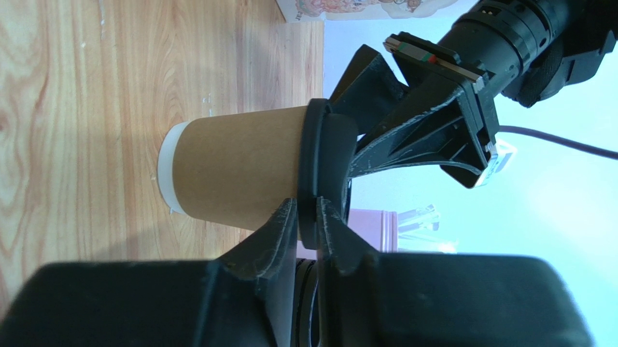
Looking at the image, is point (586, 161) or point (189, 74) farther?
point (586, 161)

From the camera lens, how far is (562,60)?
0.772 ft

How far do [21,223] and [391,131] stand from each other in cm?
17.2

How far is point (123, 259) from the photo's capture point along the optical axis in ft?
0.53

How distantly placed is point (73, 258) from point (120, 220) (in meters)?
0.03

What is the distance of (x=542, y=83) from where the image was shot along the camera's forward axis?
249 mm

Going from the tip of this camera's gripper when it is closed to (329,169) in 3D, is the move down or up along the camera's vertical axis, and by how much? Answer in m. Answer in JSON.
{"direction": "up", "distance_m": 0.019}

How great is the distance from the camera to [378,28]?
656 mm

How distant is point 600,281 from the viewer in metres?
0.62

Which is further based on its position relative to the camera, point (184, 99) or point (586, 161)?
point (586, 161)

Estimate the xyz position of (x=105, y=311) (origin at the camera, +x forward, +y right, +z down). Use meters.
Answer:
(0.031, -0.020, 0.014)

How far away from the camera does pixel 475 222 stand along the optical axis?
0.66 meters

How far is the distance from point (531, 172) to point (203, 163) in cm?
68.9

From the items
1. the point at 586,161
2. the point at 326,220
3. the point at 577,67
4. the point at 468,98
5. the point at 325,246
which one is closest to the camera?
the point at 325,246

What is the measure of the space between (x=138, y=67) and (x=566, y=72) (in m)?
0.31

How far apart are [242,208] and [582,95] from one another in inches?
28.62

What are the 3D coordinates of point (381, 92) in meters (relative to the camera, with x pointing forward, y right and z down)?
(0.226, 0.056, -0.058)

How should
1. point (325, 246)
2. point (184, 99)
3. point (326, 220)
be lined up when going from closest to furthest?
point (325, 246), point (326, 220), point (184, 99)

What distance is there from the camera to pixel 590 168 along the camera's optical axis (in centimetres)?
60.4

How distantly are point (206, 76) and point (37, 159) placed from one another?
0.13 m

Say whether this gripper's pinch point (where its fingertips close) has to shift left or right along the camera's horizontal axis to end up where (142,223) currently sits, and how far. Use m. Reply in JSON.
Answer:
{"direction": "left", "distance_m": 0.088}

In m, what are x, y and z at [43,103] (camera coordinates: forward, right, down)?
(0.116, -0.099, -0.026)

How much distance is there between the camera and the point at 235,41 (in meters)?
0.27

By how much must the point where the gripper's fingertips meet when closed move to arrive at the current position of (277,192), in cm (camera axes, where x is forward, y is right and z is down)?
(0.8, -1.3, -0.7)

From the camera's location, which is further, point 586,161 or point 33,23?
point 586,161

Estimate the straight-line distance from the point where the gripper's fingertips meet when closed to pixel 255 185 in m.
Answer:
0.03

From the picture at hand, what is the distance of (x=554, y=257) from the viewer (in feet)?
2.09
